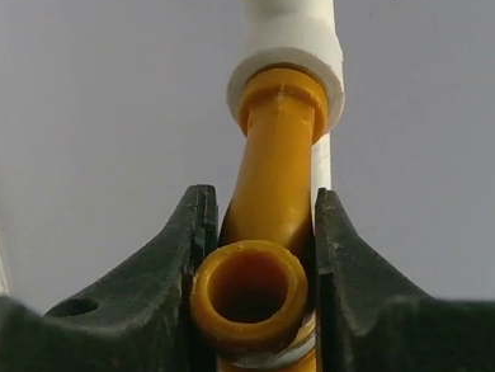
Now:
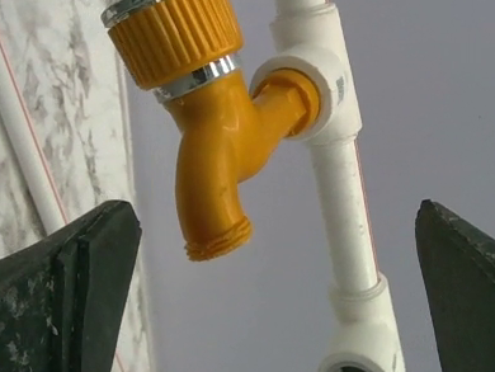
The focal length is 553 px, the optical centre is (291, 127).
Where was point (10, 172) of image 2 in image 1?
out of view
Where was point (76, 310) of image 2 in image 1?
on the gripper
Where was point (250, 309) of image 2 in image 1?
[115, 218]
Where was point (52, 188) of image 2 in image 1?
out of view
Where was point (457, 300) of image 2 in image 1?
on the gripper
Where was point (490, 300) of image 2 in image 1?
on the gripper
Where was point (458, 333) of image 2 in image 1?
on the gripper
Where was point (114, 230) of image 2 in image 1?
on the gripper
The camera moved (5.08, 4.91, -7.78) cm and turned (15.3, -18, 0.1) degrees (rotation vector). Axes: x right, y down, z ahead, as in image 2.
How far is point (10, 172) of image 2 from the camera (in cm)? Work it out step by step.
Same point in image 1: out of view, so can't triangulate
Depth ≈ 56.2 cm
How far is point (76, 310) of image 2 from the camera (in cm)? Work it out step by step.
Same point in image 1: it moves with the camera, so can't triangulate
Depth ≈ 10.8 cm
